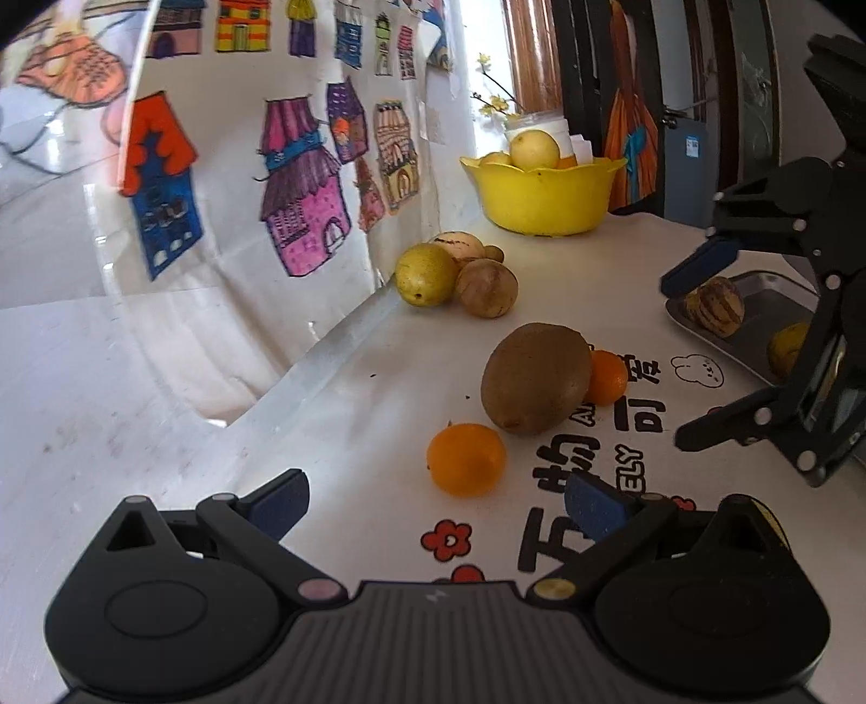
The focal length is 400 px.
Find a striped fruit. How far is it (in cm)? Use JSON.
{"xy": [714, 304], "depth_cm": 23.8}
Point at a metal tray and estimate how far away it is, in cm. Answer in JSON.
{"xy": [777, 301], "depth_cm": 28.7}
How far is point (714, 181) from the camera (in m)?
1.73
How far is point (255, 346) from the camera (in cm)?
18.1
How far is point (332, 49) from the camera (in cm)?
19.9
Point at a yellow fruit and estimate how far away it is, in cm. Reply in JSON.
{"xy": [425, 272], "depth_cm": 31.5}
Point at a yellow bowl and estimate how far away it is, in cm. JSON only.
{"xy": [539, 201], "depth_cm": 42.3}
